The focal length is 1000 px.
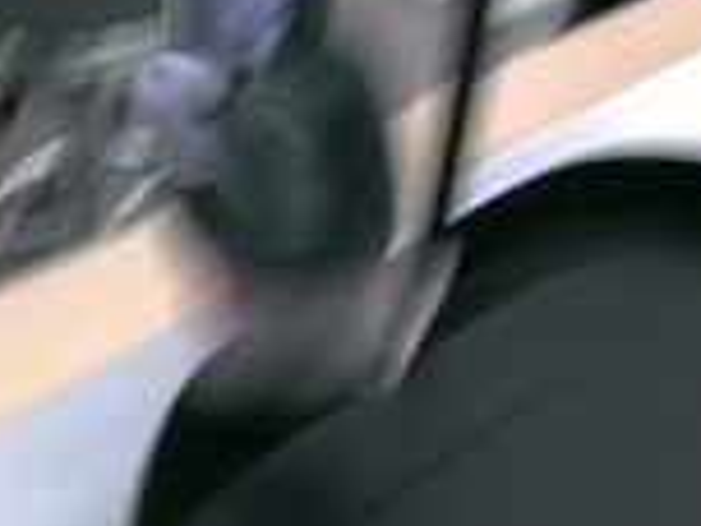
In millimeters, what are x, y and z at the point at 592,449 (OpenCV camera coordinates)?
(73, 58, 309)

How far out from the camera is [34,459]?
29.3 cm

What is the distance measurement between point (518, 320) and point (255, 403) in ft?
0.353

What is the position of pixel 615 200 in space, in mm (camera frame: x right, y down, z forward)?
(101, -23, 399)

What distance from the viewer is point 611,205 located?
1.309 ft

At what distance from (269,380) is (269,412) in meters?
0.013

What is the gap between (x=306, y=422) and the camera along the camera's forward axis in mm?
309

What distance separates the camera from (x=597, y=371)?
0.338 m

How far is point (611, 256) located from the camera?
1.284 feet

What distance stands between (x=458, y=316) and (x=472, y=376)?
0.095 feet

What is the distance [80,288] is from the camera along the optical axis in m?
0.386

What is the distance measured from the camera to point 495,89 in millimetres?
536

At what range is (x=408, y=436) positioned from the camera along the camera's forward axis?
1.011 feet

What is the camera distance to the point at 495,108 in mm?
520

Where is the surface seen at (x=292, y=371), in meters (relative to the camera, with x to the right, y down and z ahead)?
(-0.018, 0.032, 0.295)

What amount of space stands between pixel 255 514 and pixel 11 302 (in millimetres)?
156
